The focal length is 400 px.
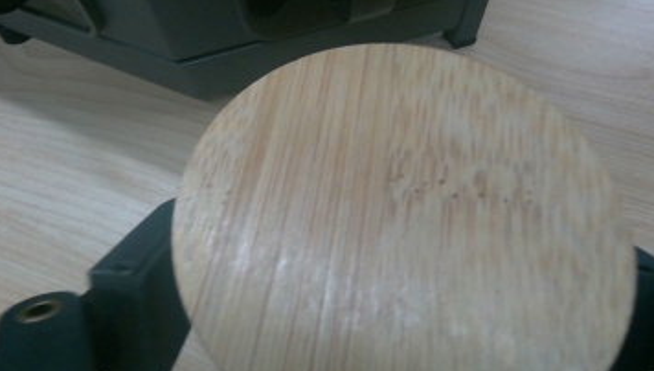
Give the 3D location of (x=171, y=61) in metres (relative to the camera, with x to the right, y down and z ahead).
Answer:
(-0.054, -0.043, 0.139)

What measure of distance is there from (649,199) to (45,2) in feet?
0.73

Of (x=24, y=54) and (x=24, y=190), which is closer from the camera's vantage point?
(x=24, y=190)

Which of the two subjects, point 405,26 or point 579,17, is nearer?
point 405,26

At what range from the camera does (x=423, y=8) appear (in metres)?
0.15

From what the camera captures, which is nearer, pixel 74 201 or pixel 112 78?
pixel 74 201

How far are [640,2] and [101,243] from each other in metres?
0.26

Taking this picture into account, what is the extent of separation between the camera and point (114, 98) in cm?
16.8

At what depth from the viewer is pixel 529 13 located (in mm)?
189

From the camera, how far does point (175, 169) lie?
0.15 metres

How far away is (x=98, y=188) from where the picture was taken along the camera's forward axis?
0.477 ft

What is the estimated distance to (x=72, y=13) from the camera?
0.14 m

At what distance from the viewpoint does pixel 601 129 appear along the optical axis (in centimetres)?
15.4

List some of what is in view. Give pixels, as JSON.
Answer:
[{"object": "lid", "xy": [397, 230]}]

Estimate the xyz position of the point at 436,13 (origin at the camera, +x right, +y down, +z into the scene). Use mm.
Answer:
(44, -69, 160)

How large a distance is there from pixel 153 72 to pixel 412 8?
102 millimetres

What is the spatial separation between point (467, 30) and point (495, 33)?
0.070 feet

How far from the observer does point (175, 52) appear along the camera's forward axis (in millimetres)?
133
